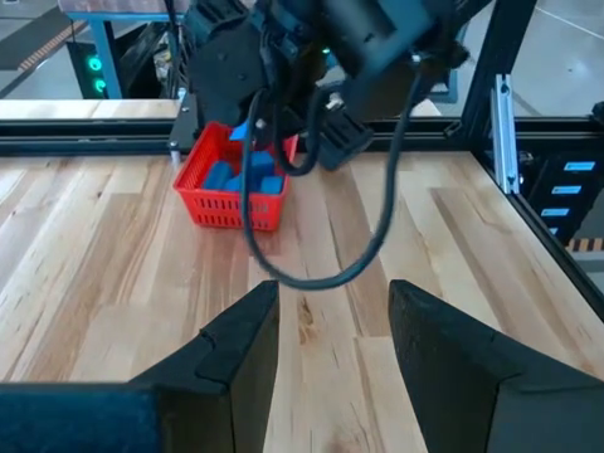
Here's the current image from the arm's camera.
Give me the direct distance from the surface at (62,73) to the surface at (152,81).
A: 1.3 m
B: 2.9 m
A
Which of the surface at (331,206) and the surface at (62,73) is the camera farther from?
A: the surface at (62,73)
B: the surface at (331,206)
A
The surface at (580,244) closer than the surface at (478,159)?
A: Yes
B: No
B
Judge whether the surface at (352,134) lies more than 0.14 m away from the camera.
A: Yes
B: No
A
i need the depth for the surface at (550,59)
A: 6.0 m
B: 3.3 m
B
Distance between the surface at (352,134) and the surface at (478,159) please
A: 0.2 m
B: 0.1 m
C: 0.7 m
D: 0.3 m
D
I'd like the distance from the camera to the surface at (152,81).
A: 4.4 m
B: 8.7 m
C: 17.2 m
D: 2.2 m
D
